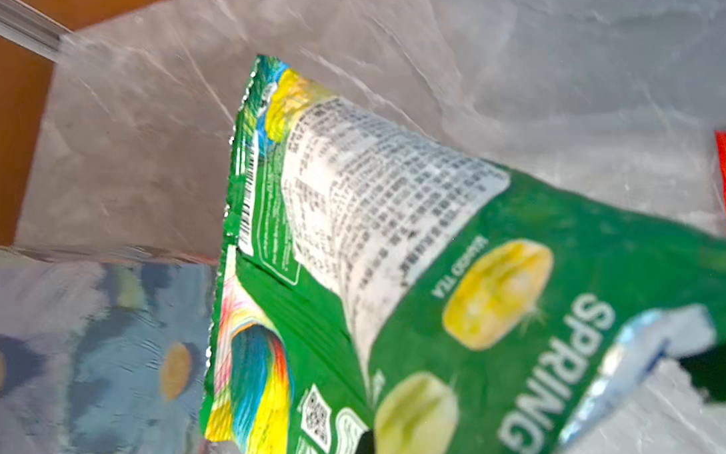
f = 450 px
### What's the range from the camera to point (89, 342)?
Around 28.2 centimeters

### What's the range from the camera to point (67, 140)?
Around 67.9 centimeters

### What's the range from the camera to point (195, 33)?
Around 59.9 centimeters

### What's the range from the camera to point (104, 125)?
Around 64.5 centimeters

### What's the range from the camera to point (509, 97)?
Around 37.5 centimeters

